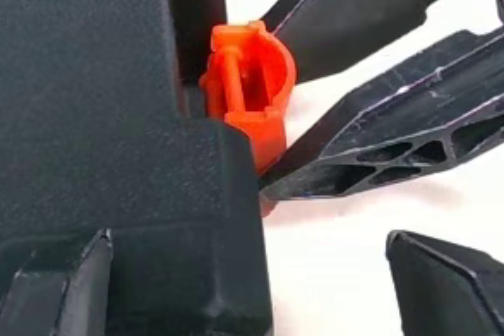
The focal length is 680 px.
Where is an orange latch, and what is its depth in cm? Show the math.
Location: (249, 81)
Edge pixels: (203, 88), (288, 101)
Span in pixels = √((288 - 203)² + (101 - 88)²) = 86 px
Actual span ≈ 1.8 cm
Distance from the camera = focal length · actual span / span in pixels = 680 · 1.8 / 86 = 14.2 cm
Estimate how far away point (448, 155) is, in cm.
12.9
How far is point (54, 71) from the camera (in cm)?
12.6
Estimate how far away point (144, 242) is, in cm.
10.9
